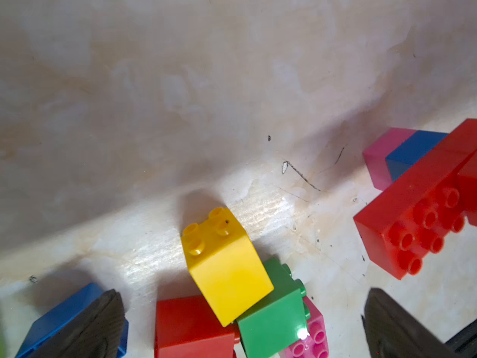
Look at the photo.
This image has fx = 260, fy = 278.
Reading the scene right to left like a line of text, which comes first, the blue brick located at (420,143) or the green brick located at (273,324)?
the blue brick
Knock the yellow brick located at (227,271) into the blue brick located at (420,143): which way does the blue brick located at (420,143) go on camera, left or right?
right
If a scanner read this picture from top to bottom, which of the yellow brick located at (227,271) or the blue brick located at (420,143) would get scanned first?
the blue brick
